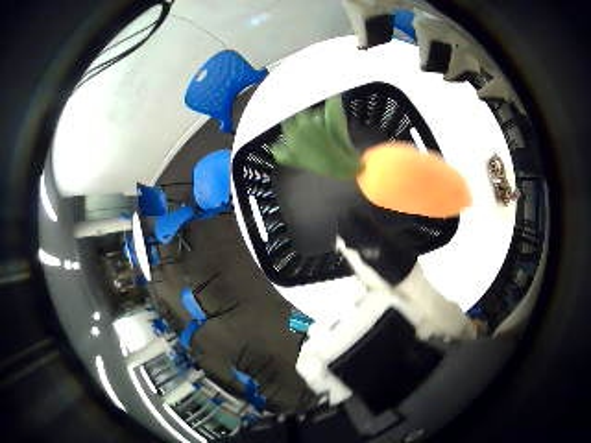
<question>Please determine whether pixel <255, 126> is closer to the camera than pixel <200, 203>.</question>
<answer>Yes.</answer>
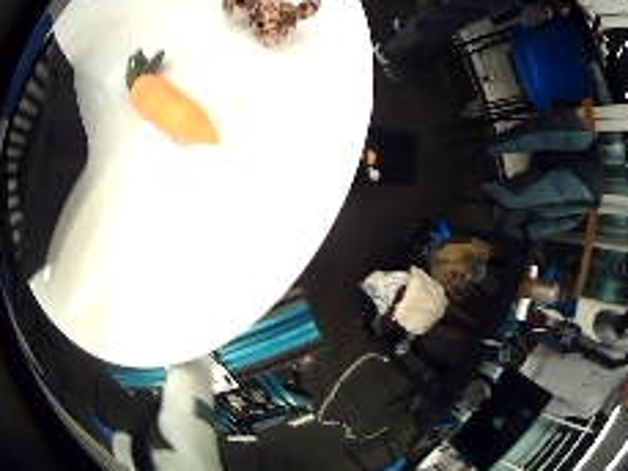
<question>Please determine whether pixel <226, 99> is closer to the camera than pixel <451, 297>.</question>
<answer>Yes.</answer>
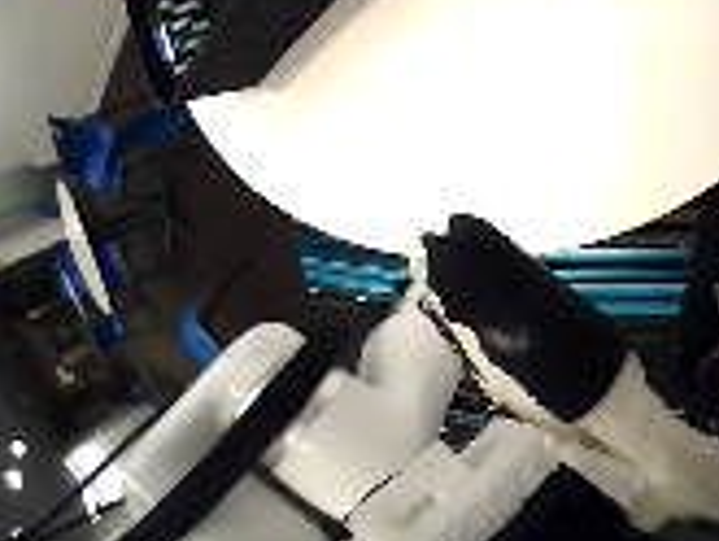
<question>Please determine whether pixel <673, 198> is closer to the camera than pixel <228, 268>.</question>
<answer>Yes.</answer>
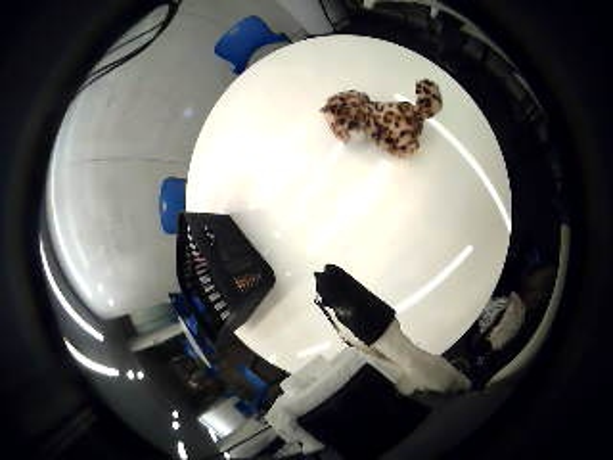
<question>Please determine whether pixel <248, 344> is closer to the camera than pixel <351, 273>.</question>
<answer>No.</answer>
